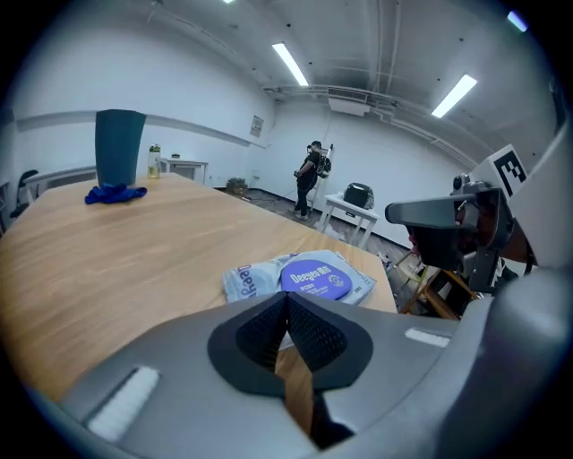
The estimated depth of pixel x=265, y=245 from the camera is 26.3 cm.
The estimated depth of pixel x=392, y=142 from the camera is 247.6 cm.
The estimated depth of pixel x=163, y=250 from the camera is 16.6 cm.
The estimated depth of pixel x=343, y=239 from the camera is 231.3 cm.
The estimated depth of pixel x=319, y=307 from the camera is 7.7 cm.
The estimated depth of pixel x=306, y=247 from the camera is 29.3 cm.
